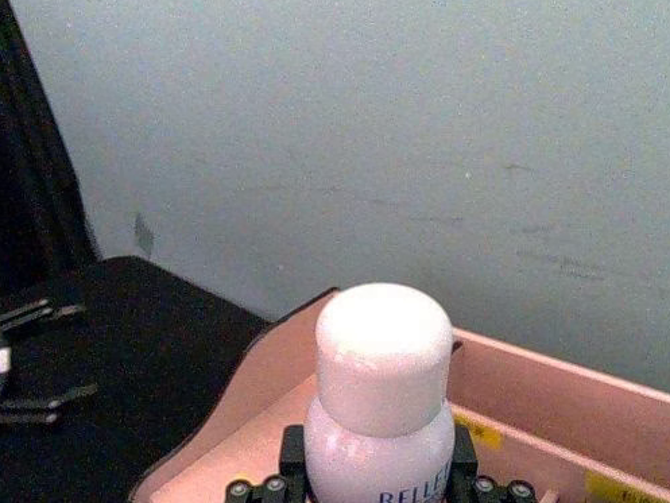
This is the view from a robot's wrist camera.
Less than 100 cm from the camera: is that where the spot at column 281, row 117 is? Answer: yes
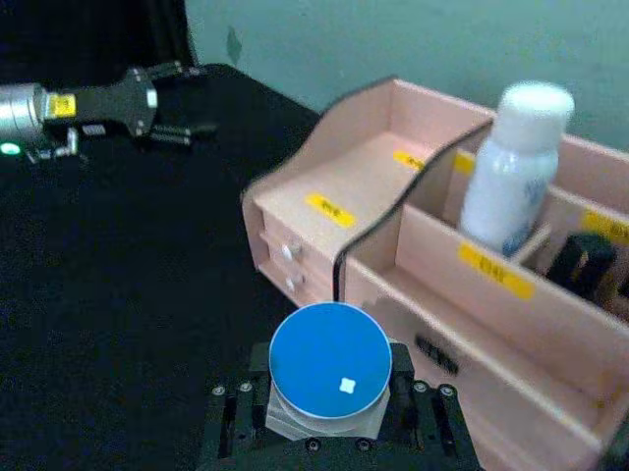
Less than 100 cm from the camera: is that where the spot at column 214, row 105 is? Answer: yes
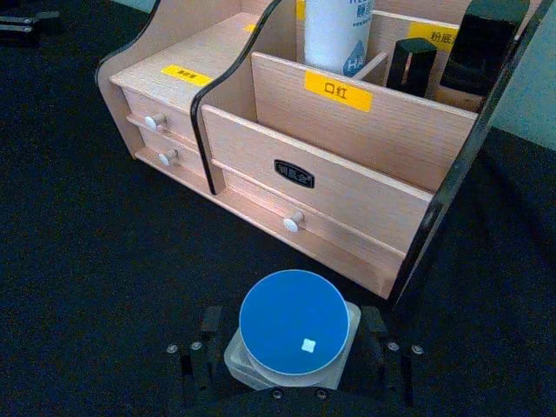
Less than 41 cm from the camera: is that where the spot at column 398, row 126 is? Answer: yes
